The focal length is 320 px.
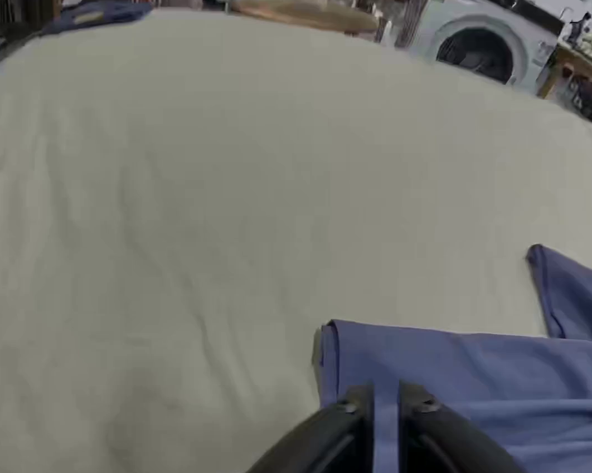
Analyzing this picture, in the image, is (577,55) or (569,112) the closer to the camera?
(569,112)

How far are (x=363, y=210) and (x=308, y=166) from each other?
0.076m

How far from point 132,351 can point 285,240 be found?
0.143 meters

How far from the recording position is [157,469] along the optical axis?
0.148 meters

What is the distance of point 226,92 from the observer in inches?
15.84

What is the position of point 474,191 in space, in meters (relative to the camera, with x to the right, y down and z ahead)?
(0.210, -0.056, 0.333)

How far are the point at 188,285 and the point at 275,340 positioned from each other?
74 millimetres

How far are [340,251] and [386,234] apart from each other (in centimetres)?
4.9

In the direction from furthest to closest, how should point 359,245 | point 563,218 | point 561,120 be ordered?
point 561,120
point 563,218
point 359,245

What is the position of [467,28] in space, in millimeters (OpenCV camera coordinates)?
(623, -852, 955)

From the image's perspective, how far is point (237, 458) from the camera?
159mm

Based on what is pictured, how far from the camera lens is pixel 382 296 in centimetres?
23.6

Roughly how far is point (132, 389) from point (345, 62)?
593mm

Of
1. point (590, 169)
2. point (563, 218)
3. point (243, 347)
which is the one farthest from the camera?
point (590, 169)

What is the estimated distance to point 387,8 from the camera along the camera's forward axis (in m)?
1.205

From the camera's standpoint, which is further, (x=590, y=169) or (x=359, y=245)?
(x=590, y=169)

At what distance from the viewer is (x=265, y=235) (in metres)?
0.261

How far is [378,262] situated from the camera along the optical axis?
0.255 metres

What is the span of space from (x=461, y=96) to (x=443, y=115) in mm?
145

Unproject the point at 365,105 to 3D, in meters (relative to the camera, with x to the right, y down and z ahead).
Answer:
(0.093, -0.191, 0.429)

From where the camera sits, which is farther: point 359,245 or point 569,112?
point 569,112

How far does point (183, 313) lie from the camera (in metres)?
0.212

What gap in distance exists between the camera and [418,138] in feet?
1.279
